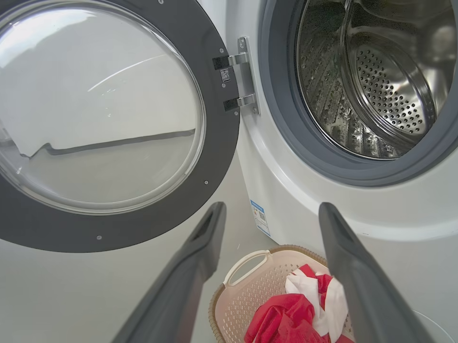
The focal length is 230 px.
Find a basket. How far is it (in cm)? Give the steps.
Pixel: (240, 296)
Endpoints: (211, 326), (306, 249)
Size in pixels = sqrt((306 - 211)^2 + (326 - 249)^2) = 122 px
Real size: about 22.7 cm
Distance = focal length * real size / size in pixels = 230 * 22.7 / 122 = 42.8 cm
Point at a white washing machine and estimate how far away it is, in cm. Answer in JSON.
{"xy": [393, 95], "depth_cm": 60.5}
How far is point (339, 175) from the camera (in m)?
0.385
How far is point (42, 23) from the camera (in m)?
0.300
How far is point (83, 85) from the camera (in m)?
0.346
